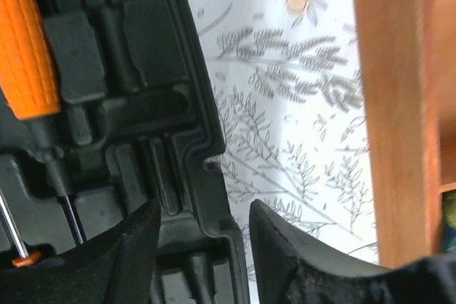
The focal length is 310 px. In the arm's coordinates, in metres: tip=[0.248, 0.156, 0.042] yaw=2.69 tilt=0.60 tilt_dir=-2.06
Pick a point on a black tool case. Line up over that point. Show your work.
Black tool case: pixel (138, 125)
Spot straight below the gripper: (203, 202)
Gap right in the image ≈ -0.033 m
Gap up in the image ≈ 0.038 m
Image right, in the arm's axes = (cos(yaw), sin(yaw)) = (cos(2.69), sin(2.69)) = (-0.900, 0.436)
Image up, in the arm's axes = (-sin(yaw), cos(yaw)) = (-0.436, -0.900)
Move = gap right · image right + gap up · image up = -0.033 · (-0.900, 0.436) + 0.038 · (-0.436, -0.900) = (0.013, -0.049) m
New position = tip + move = (0.248, 0.156) + (0.013, -0.049) = (0.261, 0.107) m
Distance to move = √(0.013² + (-0.049)²) = 0.051 m
Lined up before the move (within 0.02 m)? 0.051 ≥ 0.02, so no
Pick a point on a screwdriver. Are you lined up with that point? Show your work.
Screwdriver: pixel (5, 6)
Spot straight below the gripper: (203, 202)
Gap right in the image ≈ -0.083 m
Gap up in the image ≈ 0.090 m
Image right, in the arm's axes = (cos(yaw), sin(yaw)) = (cos(2.69), sin(2.69)) = (-0.900, 0.436)
Image up, in the arm's axes = (-sin(yaw), cos(yaw)) = (-0.436, -0.900)
Move = gap right · image right + gap up · image up = -0.083 · (-0.900, 0.436) + 0.090 · (-0.436, -0.900) = (0.035, -0.117) m
New position = tip + move = (0.248, 0.156) + (0.035, -0.117) = (0.283, 0.039) m
Distance to move = √(0.035² + (-0.117)²) = 0.122 m
Lined up (within 0.02 m)? 0.122 ≥ 0.02, so no
